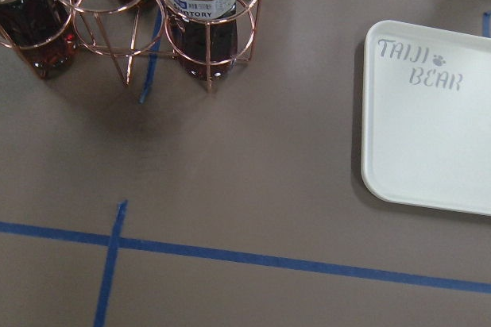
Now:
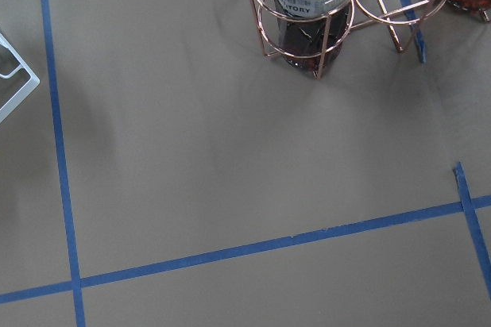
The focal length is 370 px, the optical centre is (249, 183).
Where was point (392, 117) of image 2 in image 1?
[90, 139]
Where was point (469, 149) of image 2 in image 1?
[141, 192]
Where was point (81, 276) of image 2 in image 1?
out of view
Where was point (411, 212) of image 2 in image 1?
[60, 230]
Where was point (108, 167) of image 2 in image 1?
out of view
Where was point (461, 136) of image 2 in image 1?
[139, 178]
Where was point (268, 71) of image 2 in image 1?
[3, 55]
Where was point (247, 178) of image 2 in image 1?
out of view
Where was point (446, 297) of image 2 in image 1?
[51, 321]
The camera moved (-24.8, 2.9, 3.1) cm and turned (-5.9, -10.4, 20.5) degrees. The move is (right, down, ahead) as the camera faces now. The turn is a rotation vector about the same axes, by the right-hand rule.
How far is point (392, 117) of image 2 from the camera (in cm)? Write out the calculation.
Match in image 1: (90, 139)
Lens distortion: small
With the camera's turn undone = (90, 139) rotated by (5.9, 10.4, -20.5) degrees = (151, 149)
Disparity in x = 151 - 392 = -241 px
Pixels from centre = 151 - 249 = -98 px
Depth = (focal length * move right - pixels from centre * move ahead) / disparity = (370 * (-24.8) - (-98) * 3.1) / (-241) = (-9176 - (-303.8)) / (-241) = -8872.2 / (-241) = 36.8 cm
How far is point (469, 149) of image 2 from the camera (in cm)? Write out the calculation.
Match in image 1: (141, 192)
Lens distortion: small
With the camera's turn undone = (141, 192) rotated by (5.9, 10.4, -20.5) degrees = (213, 179)
Disparity in x = 213 - 469 = -256 px
Pixels from centre = 213 - 249 = -36 px
Depth = (focal length * move right - pixels from centre * move ahead) / disparity = (370 * (-24.8) - (-36) * 3.1) / (-256) = (-9176 - (-111.6)) / (-256) = -9064.4 / (-256) = 35.4 cm
